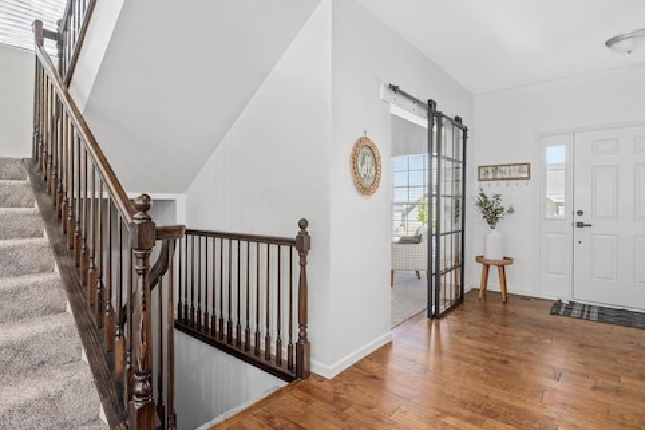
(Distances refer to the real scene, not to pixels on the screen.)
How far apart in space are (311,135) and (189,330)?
2179 millimetres

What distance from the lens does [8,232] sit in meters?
2.09

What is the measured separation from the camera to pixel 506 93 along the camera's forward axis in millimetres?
5119

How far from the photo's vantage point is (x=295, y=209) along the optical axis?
278cm

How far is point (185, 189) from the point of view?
12.1 ft

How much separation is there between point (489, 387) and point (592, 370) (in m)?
0.92

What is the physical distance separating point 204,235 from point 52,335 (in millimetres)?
1629

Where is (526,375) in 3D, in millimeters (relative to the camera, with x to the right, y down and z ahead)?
(1414, 1123, 2731)

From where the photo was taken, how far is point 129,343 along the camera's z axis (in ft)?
5.29

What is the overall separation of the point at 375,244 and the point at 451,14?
201 centimetres

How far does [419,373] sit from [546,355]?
1.15m

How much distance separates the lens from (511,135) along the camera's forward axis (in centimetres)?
507

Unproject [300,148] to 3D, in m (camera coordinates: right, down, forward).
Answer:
(-0.17, -0.49, 2.71)

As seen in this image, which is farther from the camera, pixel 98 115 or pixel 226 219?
pixel 226 219

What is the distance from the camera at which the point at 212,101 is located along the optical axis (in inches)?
112

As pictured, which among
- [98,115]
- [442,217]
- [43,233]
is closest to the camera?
[43,233]

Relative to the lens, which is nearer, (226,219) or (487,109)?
(226,219)

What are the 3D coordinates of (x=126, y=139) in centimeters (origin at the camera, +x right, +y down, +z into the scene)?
(-158, -60, 285)

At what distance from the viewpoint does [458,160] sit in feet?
15.2

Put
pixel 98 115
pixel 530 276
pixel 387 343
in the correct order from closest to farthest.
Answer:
1. pixel 98 115
2. pixel 387 343
3. pixel 530 276

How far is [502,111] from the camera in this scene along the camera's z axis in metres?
5.15

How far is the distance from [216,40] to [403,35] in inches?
73.7

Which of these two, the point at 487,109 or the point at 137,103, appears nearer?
the point at 137,103
